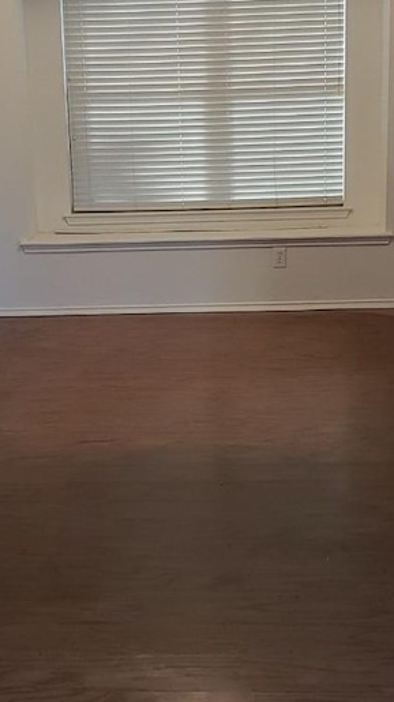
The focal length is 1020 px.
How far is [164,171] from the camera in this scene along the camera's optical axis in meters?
6.08

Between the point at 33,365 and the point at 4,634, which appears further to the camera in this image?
the point at 33,365

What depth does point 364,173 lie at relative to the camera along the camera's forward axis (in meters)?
6.02

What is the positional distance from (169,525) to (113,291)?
3.02m

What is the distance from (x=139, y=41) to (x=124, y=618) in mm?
4151

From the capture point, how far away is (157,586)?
107 inches

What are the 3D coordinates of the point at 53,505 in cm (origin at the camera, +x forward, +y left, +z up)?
(326, 46, -49)

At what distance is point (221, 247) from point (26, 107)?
135cm

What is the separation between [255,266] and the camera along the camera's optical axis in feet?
19.2

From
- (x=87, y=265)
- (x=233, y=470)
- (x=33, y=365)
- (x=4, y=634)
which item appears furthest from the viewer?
(x=87, y=265)

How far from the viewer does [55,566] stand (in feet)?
9.32

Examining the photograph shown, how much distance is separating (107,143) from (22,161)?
1.89 feet

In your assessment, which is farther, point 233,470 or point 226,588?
point 233,470

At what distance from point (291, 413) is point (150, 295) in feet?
6.80

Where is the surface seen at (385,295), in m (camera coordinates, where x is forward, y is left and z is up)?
(5.91, -1.08, 0.32)

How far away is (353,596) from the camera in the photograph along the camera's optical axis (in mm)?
2636

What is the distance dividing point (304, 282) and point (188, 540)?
3.14m

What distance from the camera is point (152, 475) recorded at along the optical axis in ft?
11.4

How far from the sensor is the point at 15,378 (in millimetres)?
4682

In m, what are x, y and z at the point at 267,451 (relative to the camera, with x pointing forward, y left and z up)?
(3.65, -0.25, -0.36)

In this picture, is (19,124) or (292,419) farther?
(19,124)

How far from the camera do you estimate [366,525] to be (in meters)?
3.04

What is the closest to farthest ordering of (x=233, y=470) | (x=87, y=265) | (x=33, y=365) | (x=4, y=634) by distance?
(x=4, y=634)
(x=233, y=470)
(x=33, y=365)
(x=87, y=265)
